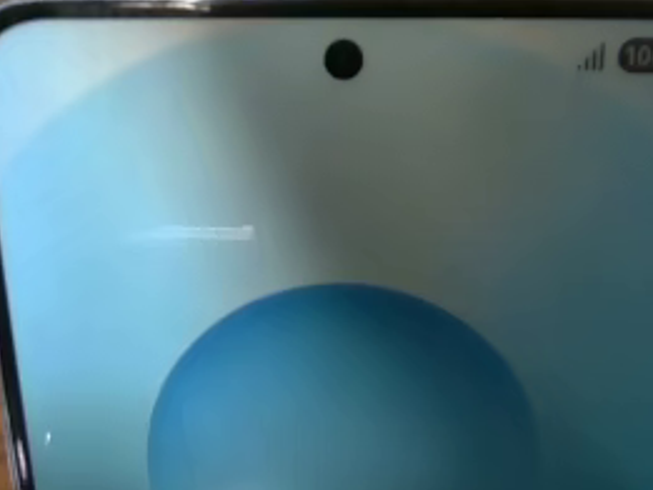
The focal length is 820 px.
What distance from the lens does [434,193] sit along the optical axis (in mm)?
81

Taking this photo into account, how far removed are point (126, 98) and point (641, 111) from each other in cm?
4.9

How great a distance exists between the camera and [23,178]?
81mm

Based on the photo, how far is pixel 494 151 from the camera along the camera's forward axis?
0.261 ft

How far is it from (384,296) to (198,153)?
0.023 meters

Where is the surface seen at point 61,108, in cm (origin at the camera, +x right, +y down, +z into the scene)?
(-2.5, -1.3, 7.9)

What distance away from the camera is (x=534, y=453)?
87 millimetres

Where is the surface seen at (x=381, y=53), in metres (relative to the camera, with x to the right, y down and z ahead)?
(0.005, -0.018, 0.078)

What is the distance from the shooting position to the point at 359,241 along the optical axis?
0.082 meters

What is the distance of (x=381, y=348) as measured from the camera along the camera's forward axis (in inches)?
3.32

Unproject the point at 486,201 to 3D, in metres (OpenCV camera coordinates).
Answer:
(0.016, -0.004, 0.081)

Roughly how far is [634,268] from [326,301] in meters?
0.032

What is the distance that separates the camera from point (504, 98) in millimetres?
78

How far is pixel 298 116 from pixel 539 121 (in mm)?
23

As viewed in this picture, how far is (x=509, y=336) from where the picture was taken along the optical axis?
8.4 cm

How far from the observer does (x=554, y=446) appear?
0.087 m

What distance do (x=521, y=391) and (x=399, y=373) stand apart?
13 mm
